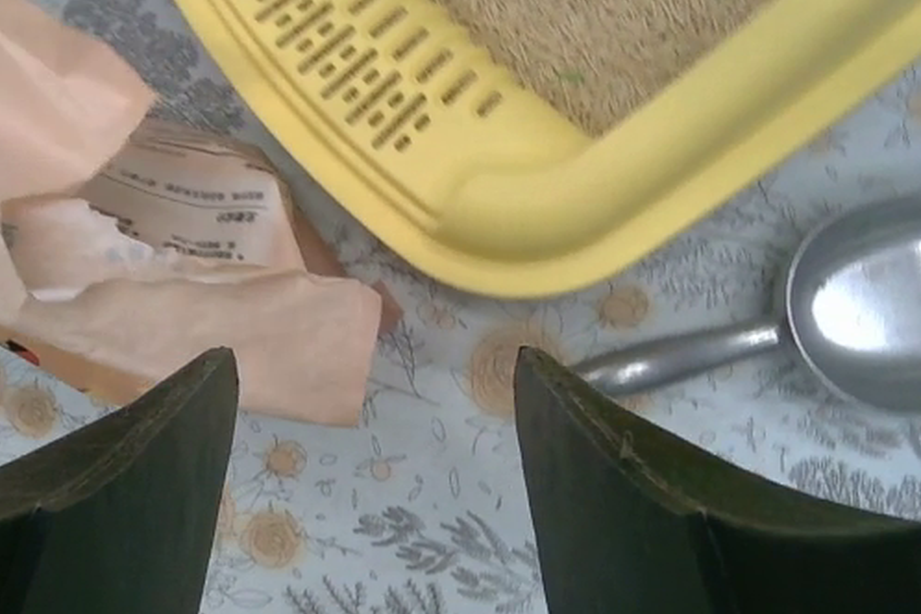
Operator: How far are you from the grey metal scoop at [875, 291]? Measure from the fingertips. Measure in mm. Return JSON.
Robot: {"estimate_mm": 253}
